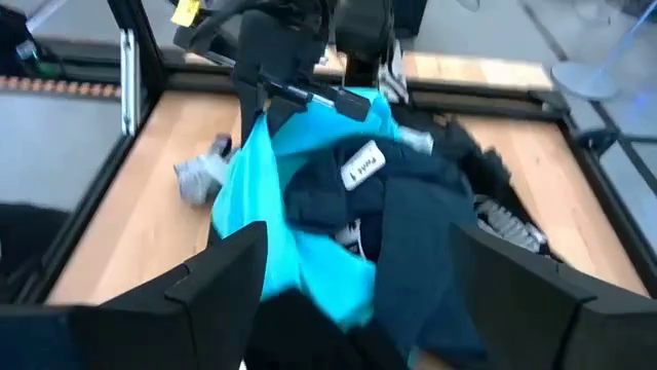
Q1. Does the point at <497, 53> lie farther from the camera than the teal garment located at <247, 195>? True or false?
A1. True

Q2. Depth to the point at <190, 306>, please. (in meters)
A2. 0.06 meters

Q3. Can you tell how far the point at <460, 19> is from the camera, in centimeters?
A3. 259 centimeters

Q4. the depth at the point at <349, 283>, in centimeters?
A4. 32 centimeters

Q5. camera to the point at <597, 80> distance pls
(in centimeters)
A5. 217 centimeters

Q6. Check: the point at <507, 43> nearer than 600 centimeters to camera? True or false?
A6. True

